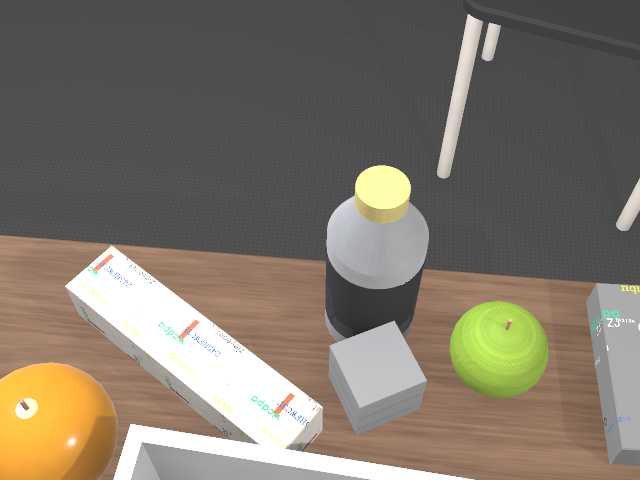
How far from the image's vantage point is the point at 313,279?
1.892 ft

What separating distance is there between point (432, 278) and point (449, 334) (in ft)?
0.148

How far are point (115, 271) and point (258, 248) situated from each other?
3.609ft

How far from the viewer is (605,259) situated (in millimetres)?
1623

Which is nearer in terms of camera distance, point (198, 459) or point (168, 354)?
point (198, 459)

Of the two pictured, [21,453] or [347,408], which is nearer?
[21,453]

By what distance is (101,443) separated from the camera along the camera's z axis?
1.495ft

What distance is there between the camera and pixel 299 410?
48.0 centimetres

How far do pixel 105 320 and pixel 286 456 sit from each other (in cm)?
16.0

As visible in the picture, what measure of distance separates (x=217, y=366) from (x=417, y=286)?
5.15 inches

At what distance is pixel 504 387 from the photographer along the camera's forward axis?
49.3 cm

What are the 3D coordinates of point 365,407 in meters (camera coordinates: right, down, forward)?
(0.027, 0.098, 0.479)

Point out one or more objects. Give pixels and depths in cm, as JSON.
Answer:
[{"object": "box", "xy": [193, 356], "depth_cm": 49.9}]

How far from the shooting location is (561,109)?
72.84 inches

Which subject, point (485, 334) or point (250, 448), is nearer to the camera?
point (250, 448)

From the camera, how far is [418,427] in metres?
0.516

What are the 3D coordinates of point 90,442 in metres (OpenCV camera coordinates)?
(-0.126, 0.111, 0.449)

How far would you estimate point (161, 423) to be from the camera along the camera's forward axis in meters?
0.516
